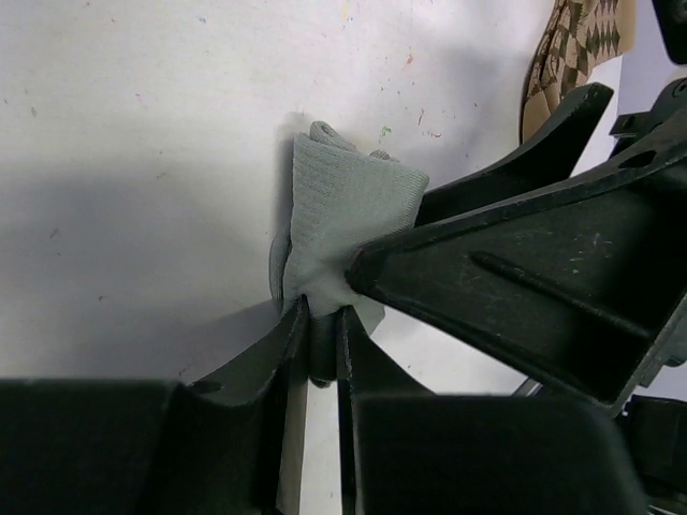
does the long tan sock at pixel (587, 32) fall within 30 inches of gripper tips
Yes or no? yes
From the fingertips, how far forward (along the gripper axis) is the grey sock at pixel (354, 199)? 1.0 inches
How far should the hand move laterally to line up with the grey sock at pixel (354, 199)? right by 0.4 inches
